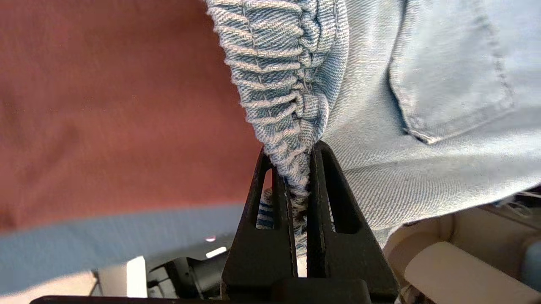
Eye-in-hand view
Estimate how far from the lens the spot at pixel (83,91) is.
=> The distance between the lens and the spot at pixel (83,91) is 159 mm.
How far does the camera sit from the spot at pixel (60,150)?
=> The z-distance from the camera to the spot at pixel (60,150) is 164 mm.
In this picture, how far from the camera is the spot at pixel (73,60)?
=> In camera coordinates, the spot at pixel (73,60) has a depth of 151 mm.
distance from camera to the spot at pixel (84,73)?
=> Measured from the camera, the spot at pixel (84,73) is 155 mm away.
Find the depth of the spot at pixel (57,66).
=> The camera is separated from the spot at pixel (57,66) by 149 mm.
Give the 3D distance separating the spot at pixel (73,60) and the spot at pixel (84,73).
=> The distance from the spot at pixel (73,60) to the spot at pixel (84,73) is 8 mm.
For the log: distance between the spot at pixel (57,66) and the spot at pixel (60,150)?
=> The 3D distance between the spot at pixel (57,66) and the spot at pixel (60,150) comes to 49 mm.
